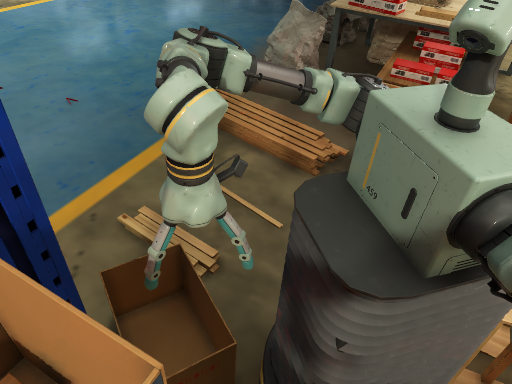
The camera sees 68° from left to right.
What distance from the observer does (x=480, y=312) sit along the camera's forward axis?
2.415ft

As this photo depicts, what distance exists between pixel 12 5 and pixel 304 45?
13.100ft

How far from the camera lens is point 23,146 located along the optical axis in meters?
2.371

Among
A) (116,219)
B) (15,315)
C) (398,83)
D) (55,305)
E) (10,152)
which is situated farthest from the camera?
(398,83)

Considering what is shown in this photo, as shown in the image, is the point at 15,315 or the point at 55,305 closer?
the point at 55,305

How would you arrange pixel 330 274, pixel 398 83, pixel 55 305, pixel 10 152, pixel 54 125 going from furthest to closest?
pixel 54 125
pixel 398 83
pixel 330 274
pixel 10 152
pixel 55 305

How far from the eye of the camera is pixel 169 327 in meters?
1.477

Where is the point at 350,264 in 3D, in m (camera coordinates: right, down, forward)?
(0.157, 0.120, 0.625)

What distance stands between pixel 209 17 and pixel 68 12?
5.595 ft

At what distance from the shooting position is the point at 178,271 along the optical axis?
1527mm

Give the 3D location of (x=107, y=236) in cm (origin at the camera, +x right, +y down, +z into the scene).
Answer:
(-72.0, 21.6, 183.1)

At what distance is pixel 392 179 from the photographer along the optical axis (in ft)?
2.131

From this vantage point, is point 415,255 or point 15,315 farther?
point 415,255

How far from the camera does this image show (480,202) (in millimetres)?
517

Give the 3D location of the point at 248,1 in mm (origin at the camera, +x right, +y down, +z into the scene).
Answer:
(-110, -2787, 5525)

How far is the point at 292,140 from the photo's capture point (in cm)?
239.9

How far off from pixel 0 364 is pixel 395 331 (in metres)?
0.641

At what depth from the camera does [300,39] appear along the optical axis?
2.936 meters

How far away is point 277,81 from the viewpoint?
69.6 cm

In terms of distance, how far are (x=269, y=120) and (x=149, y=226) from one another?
1.178m

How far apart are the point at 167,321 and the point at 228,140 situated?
1383 mm

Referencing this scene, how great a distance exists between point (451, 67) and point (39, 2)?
499.0 cm

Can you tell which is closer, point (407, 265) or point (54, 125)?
point (407, 265)
